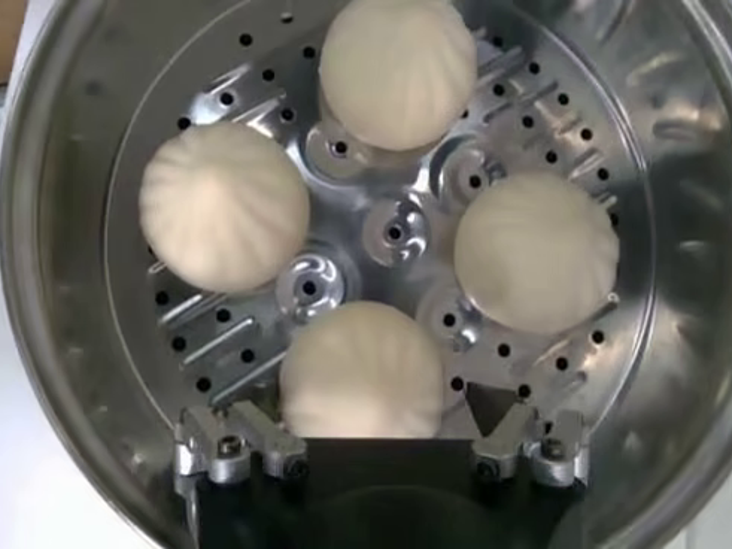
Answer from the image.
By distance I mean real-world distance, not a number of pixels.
From the spot at pixel (203, 275) to the spot at pixel (483, 343) it is 14.2 centimeters.
The spot at pixel (483, 343) has a depth from the camera of 25.1 centimeters.
Seen from the camera, the spot at pixel (407, 457) lies at a depth of 15.3 centimeters.
The camera sees the spot at pixel (300, 49) at a depth of 25.5 centimeters.
